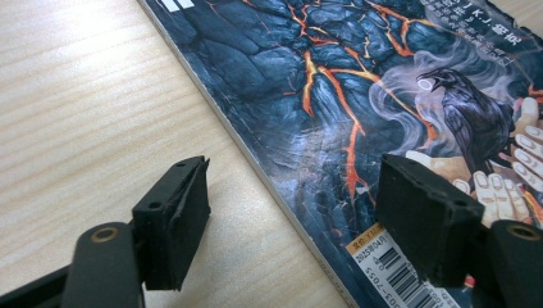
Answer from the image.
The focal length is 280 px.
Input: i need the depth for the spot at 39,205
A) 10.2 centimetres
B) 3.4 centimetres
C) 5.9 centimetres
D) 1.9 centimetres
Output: A) 10.2 centimetres
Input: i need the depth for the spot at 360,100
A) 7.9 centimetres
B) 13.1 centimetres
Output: B) 13.1 centimetres
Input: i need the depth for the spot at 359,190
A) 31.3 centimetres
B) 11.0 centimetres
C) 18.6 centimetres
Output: B) 11.0 centimetres
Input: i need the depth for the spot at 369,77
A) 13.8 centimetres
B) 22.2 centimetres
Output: A) 13.8 centimetres
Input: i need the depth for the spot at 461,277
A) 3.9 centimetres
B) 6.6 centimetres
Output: B) 6.6 centimetres
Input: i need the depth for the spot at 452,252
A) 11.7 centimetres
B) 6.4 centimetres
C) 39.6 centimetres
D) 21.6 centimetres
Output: B) 6.4 centimetres
